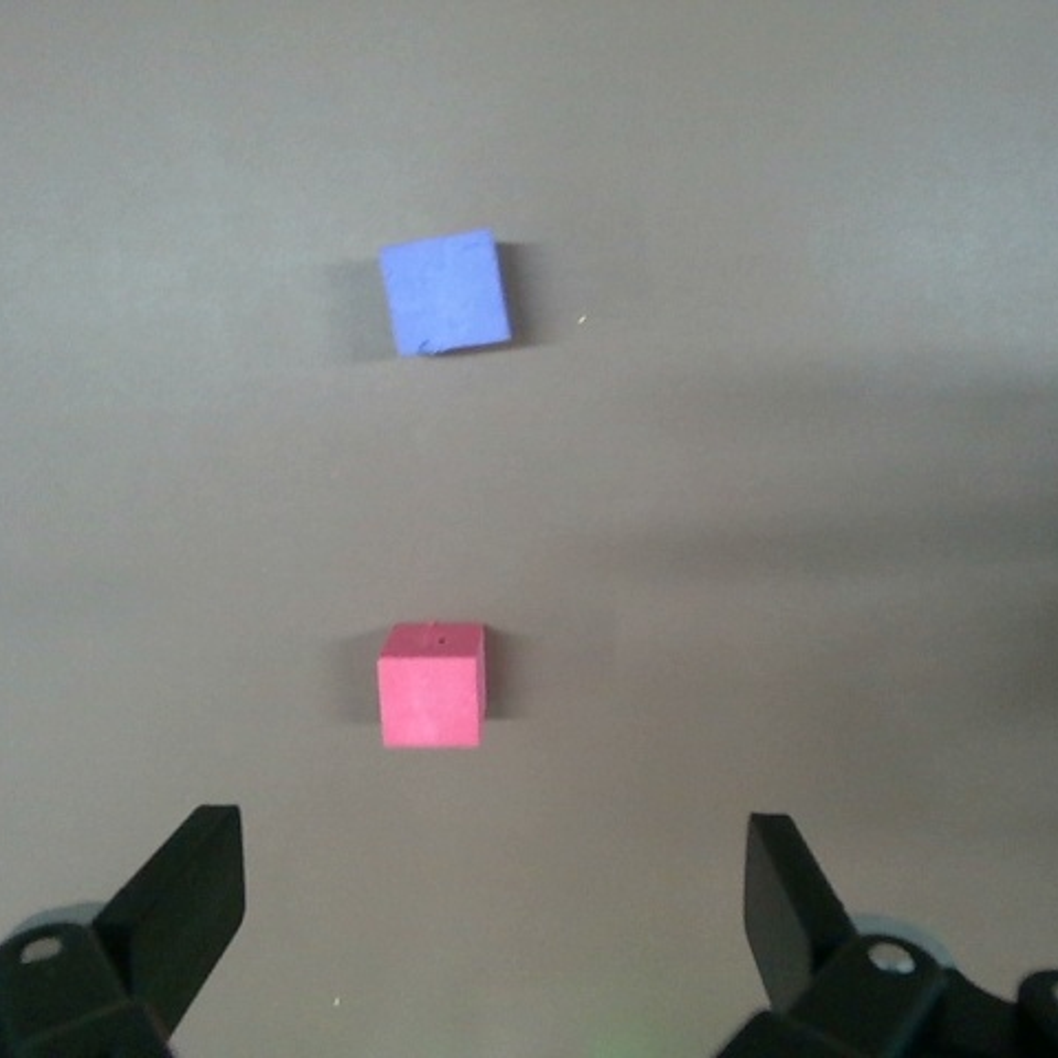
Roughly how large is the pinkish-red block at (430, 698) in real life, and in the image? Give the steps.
Real span ≈ 7.9 cm
Opposite edges: (430, 622), (430, 746)
Apparent span = 746 − 622 = 124 px
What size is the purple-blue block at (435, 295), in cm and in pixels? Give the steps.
Real span ≈ 6.2 cm
Opposite edges: (388, 304), (500, 284)
Apparent span = √((500 − 388)² + (304 − 284)²) = 114 px
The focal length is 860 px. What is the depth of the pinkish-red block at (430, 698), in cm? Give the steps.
Distance = focal length × real span / apparent span = 860 × 7.9 / 124 = 54.8 cm
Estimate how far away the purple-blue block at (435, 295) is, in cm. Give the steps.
Distance = focal length × real span / apparent span = 860 × 6.2 / 114 = 46.8 cm
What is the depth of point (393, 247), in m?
0.458
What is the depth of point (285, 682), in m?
0.580
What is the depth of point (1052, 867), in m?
0.614
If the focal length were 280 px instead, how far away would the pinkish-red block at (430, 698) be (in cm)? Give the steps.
Distance = focal length × real span / apparent span = 280 × 7.9 / 124 = 17.8 cm
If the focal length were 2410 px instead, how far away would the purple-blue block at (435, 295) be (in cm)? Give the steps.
Distance = focal length × real span / apparent span = 2410 × 6.2 / 114 = 131.1 cm
